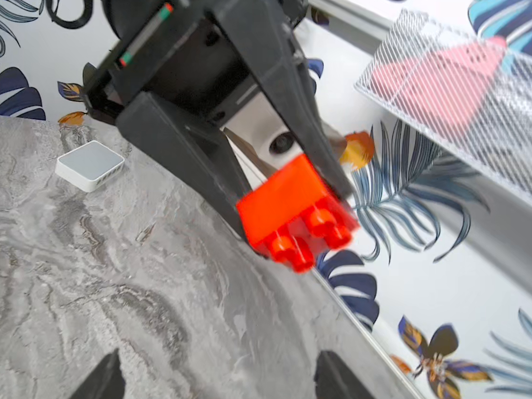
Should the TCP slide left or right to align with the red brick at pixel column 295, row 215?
Looks like right.

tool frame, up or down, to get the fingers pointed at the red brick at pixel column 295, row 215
It's up.

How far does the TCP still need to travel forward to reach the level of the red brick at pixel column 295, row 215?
About 3.1 centimeters, forward only.

